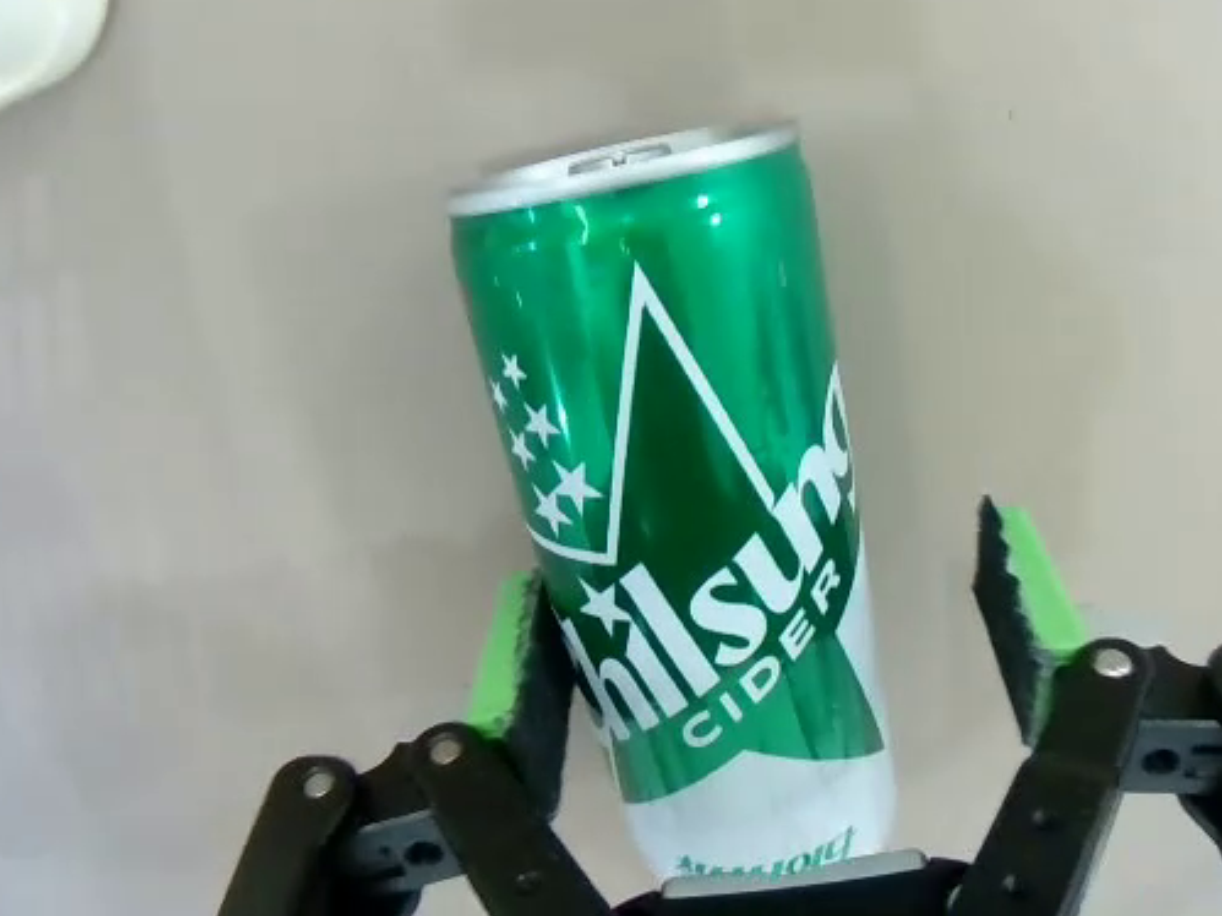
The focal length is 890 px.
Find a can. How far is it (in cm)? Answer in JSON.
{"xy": [645, 292], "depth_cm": 10.7}
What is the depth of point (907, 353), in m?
0.162
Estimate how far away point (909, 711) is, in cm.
18.6
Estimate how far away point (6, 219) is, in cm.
13.8
